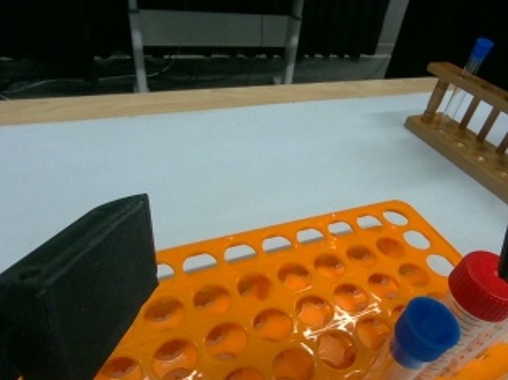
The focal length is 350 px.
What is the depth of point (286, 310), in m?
0.173
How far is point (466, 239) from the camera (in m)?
0.312
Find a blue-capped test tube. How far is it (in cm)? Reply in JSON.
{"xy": [484, 44], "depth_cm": 36.3}
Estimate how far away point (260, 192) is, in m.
0.316
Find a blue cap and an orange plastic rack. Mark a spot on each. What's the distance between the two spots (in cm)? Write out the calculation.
Blue cap: at (426, 328), depth ≈ 10.0 cm
Orange plastic rack: at (268, 320), depth ≈ 17.3 cm
Offset across the image ≈ 5.5 cm
Depth offset = 17.3 - 10.0 = 7.3 cm
Distance = √(offset across the image² + depth offset²) = √(5.5² + 7.3²) = 9.1 cm
